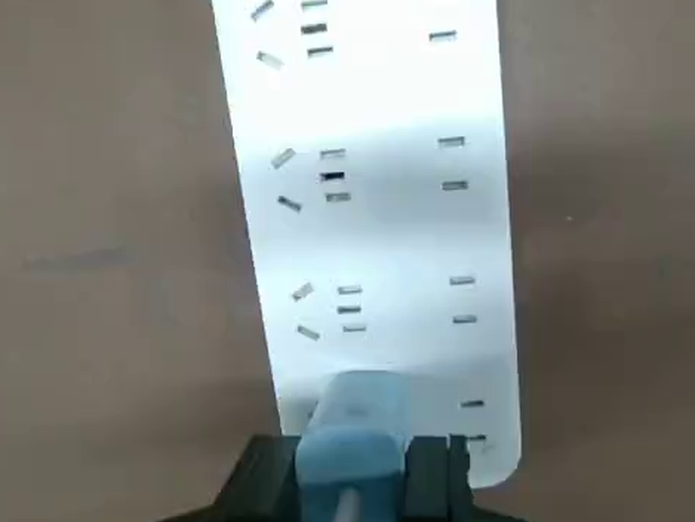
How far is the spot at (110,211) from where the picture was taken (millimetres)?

Looks like 208 mm.

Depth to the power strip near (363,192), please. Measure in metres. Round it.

Estimated at 0.17 m.

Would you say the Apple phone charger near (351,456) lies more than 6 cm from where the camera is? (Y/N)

Y

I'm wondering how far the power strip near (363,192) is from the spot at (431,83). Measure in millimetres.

It's about 37 mm.

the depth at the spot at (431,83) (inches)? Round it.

Maybe 7 in.

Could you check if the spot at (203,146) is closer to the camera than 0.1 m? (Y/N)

N

